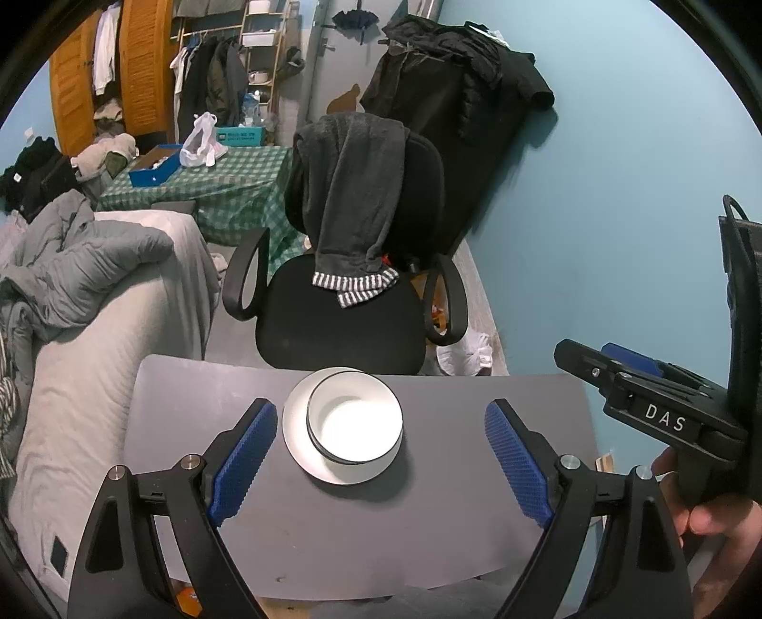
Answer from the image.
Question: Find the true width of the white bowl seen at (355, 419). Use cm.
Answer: Around 10.9 cm across.

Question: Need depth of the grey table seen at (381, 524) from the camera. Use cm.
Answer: I'd estimate 35.6 cm.

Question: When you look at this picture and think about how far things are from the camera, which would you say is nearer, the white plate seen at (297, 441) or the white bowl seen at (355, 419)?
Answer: The closer one is the white bowl.

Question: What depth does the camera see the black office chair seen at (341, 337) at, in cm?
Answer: Depth: 76.0 cm.

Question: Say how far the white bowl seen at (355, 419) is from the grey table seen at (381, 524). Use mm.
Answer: Best guess: 192 mm.

